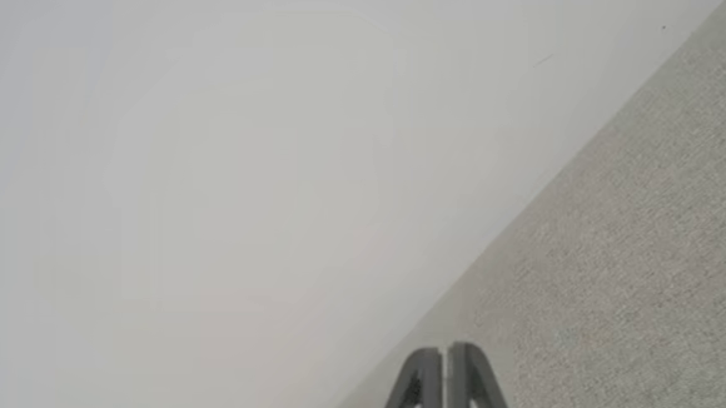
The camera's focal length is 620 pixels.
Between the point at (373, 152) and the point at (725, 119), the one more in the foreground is the point at (725, 119).
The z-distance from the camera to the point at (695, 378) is 0.212 metres.
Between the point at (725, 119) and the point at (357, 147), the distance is 0.346 metres.
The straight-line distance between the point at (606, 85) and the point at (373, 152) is 0.223 metres.
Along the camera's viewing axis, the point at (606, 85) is 0.561 metres out.
